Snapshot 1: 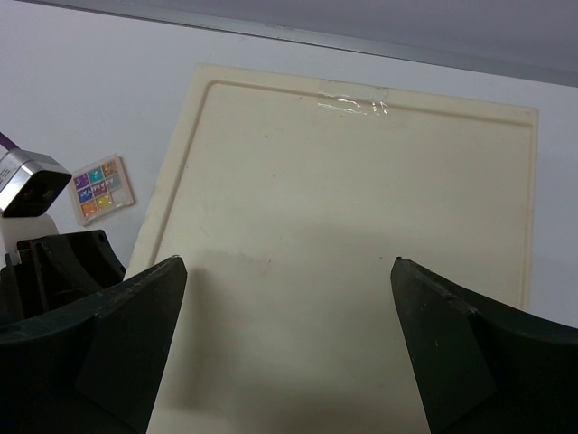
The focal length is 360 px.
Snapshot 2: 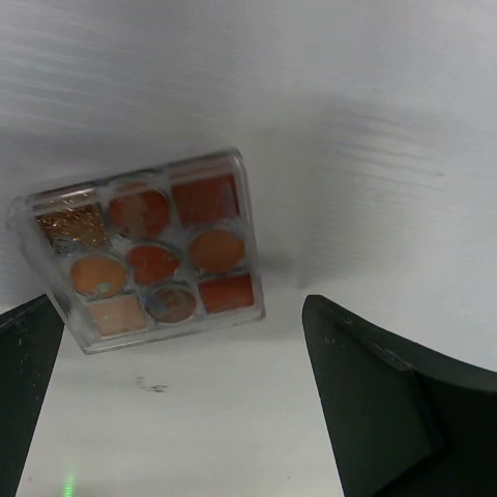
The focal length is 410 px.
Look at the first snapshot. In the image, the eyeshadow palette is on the left.
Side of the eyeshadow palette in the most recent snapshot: left.
